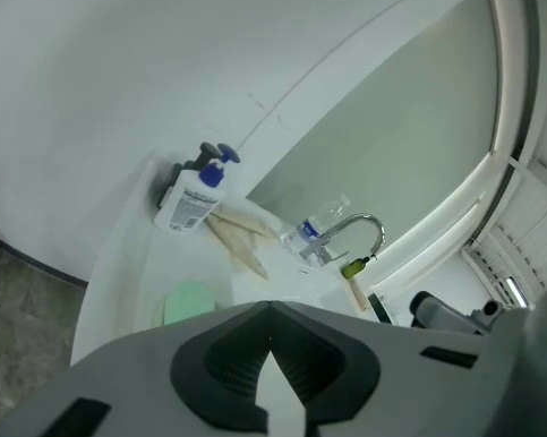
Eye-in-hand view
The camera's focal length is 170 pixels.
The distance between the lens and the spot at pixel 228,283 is 11.1 inches.
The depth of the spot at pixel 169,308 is 6.6 inches.
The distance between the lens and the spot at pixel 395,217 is 39.9 inches.
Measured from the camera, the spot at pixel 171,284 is 7.8 inches away.
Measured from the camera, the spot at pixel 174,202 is 8.5 inches away.
